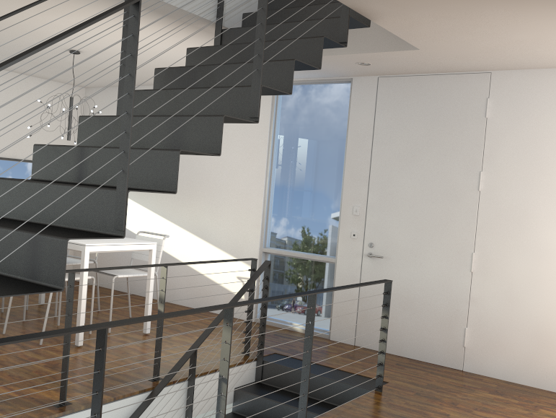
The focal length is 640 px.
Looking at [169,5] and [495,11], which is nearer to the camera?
[495,11]

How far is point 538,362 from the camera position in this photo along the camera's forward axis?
14.7 ft

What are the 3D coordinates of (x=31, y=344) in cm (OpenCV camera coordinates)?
(-172, 95, 439)

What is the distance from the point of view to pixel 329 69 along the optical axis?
5096mm

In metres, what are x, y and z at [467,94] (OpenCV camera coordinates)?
(1.40, -0.84, 4.79)

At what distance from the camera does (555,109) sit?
4457 millimetres

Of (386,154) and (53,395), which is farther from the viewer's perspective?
(386,154)

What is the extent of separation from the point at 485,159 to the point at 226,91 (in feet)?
8.21

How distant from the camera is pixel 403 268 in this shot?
16.5 ft

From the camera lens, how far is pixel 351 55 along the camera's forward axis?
4529 millimetres

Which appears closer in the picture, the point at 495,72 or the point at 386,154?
the point at 495,72

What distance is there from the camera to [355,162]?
5292 mm

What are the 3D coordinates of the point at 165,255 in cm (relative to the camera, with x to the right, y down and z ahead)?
(-114, 47, 646)

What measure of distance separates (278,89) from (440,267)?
2406mm

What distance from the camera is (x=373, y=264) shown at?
517 centimetres

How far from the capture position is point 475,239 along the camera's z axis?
4737 mm

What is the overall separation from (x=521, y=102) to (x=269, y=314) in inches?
110

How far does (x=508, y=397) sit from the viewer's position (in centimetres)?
419

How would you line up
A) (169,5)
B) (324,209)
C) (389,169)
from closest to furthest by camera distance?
(169,5)
(389,169)
(324,209)

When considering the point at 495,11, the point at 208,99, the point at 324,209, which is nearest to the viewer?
the point at 208,99

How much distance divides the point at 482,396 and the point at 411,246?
1281 millimetres

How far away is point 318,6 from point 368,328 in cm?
261

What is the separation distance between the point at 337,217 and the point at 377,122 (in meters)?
0.87
